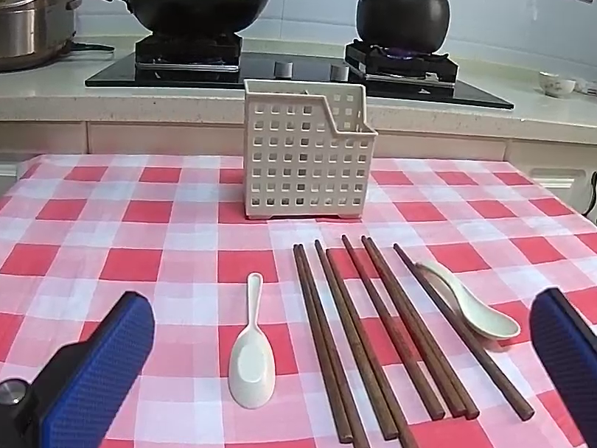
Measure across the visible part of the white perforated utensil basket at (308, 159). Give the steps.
Actual size ≈ 14.5 cm
Edges: (244, 150), (374, 151)
Apparent size = sqrt((374 - 244)^2 + (151 - 150)^2) = 130 px
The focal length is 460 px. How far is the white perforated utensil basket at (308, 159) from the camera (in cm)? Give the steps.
Distance = focal length * actual size / apparent size = 460 * 14.5 / 130 = 51.3 cm
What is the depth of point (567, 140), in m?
0.828
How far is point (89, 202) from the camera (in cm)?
50.0
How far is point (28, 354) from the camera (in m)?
0.260
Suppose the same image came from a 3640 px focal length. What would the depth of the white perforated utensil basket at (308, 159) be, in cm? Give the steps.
Distance = focal length * actual size / apparent size = 3640 * 14.5 / 130 = 406.0 cm
